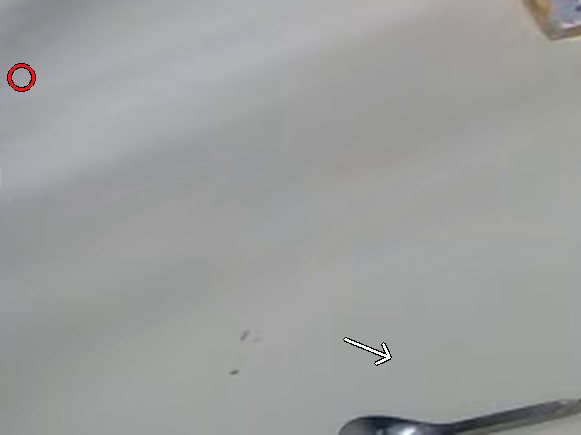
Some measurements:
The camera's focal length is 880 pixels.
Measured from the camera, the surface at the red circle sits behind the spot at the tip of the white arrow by 131 mm.
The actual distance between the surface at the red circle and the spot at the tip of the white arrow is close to 231 mm.
